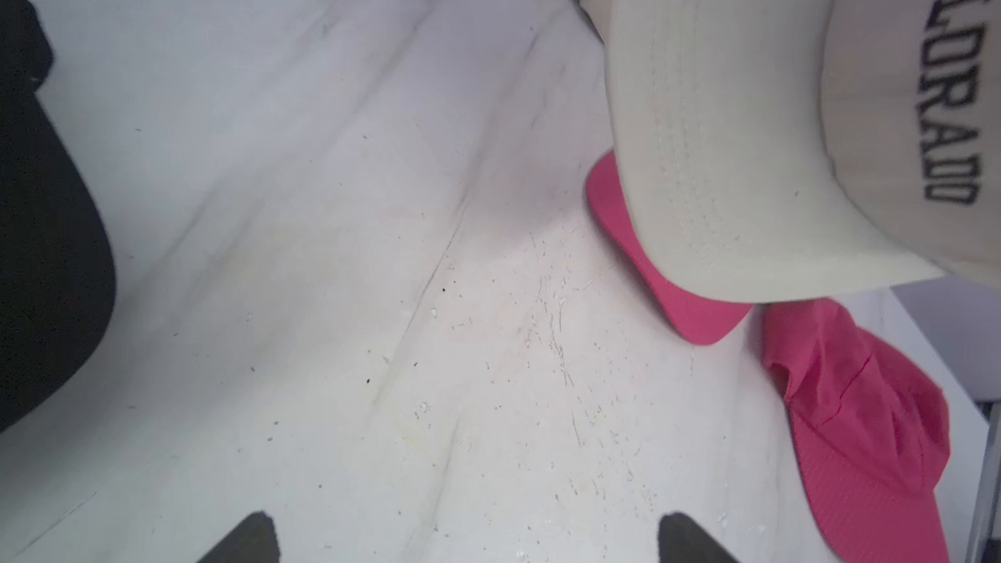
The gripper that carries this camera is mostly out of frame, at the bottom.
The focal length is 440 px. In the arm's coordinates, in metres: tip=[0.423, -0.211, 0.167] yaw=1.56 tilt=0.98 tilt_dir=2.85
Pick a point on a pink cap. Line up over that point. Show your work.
Pink cap: pixel (870, 424)
Going straight down, the gripper lands at: (361, 527)
Offset right in the image ≈ 0.397 m
Offset up in the image ≈ 0.067 m
Image right, in the arm's axes = (cos(yaw), sin(yaw)) = (cos(1.56), sin(1.56)) = (0.011, 1.000)
Image up, in the arm's axes = (-sin(yaw), cos(yaw)) = (-1.000, 0.011)
Move = offset right × image right + offset up × image up = 0.397 × (0.011, 1.000) + 0.067 × (-1.000, 0.011) = (-0.063, 0.398) m
New position = tip + move = (0.423, -0.211) + (-0.063, 0.398) = (0.360, 0.187) m
Length of the move = √((-0.063)² + 0.398²) = 0.403 m
Already lined up (within 0.02 m)? 0.403 ≥ 0.02, so no
